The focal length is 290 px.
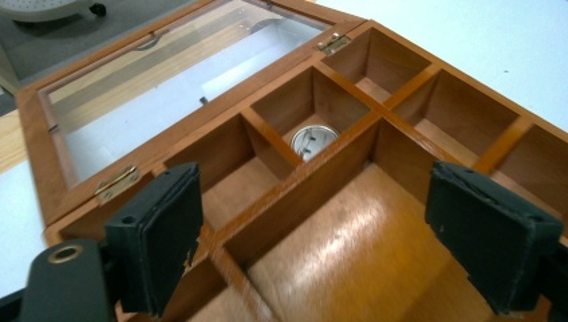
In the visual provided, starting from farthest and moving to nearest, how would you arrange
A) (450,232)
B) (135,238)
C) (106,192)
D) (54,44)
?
(54,44)
(106,192)
(450,232)
(135,238)

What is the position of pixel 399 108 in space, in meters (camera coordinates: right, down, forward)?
(0.076, -0.035, 0.191)

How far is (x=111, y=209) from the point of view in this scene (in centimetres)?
16.5

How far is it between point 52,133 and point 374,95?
25.7 centimetres

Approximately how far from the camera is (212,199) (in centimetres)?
21.0

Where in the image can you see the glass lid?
(181, 74)

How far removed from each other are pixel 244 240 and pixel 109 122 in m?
0.177

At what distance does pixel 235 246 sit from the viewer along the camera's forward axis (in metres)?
0.156

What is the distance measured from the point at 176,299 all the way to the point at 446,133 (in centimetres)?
22.0

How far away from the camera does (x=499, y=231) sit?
6.6cm

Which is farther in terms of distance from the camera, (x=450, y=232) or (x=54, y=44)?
(x=54, y=44)

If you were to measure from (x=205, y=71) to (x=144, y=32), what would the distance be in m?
0.087

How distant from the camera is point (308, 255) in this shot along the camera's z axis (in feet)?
0.610

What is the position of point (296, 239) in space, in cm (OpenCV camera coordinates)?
(0.8, 5.1, 19.2)

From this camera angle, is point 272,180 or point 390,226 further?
point 272,180

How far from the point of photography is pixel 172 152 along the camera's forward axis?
6.84 inches

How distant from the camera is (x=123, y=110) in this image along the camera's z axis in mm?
257

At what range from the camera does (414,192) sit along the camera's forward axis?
19.9 cm

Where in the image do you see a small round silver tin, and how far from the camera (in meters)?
(312,141), 0.227 meters
